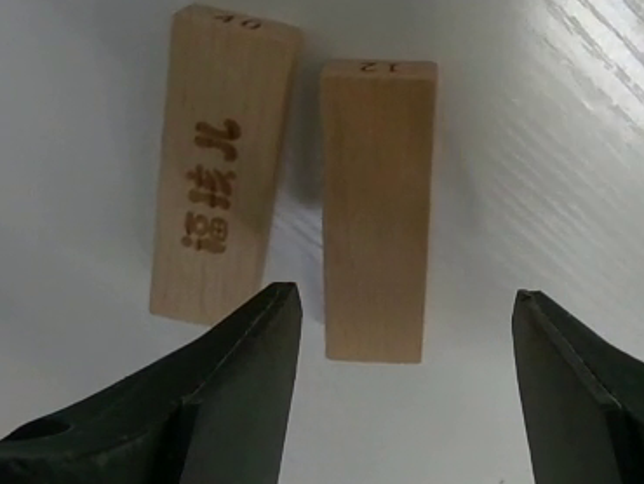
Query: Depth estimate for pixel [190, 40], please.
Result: 0.143 m
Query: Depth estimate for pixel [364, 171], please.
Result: 0.148 m
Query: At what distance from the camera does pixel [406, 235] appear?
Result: 0.155 m
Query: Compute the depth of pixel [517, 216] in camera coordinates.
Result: 0.166 m
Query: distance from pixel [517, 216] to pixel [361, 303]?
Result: 0.044 m
